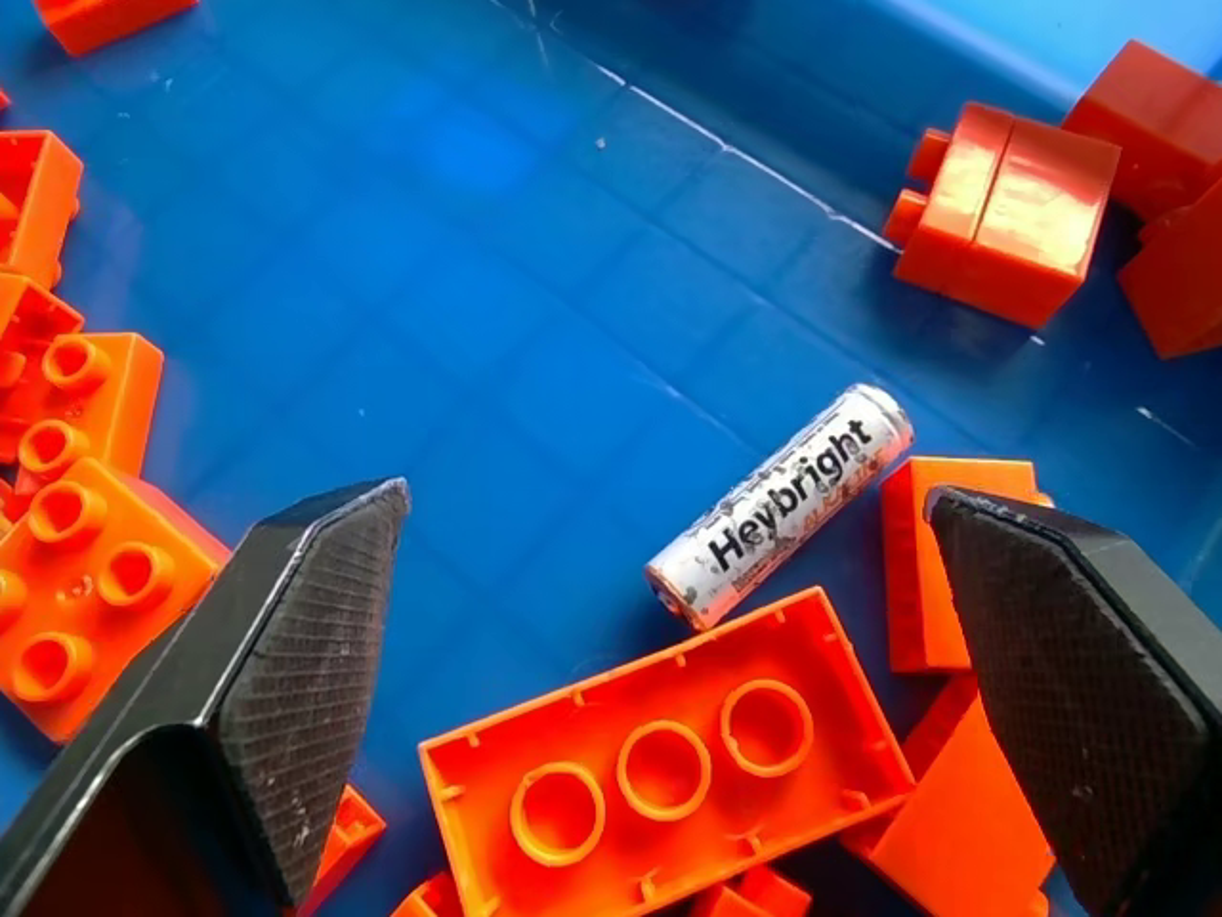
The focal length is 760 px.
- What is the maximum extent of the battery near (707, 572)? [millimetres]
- That's around 51mm.
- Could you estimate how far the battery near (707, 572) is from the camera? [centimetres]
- Its depth is about 12cm.
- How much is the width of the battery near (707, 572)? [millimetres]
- Roughly 14mm.
